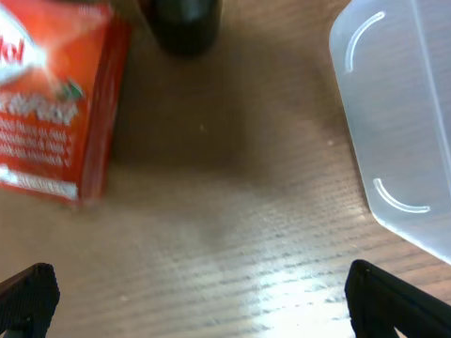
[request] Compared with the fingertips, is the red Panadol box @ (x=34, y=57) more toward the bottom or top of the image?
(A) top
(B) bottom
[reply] A
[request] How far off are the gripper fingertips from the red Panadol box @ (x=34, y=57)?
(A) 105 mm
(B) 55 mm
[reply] A
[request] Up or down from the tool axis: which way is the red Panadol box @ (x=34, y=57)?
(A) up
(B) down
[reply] A
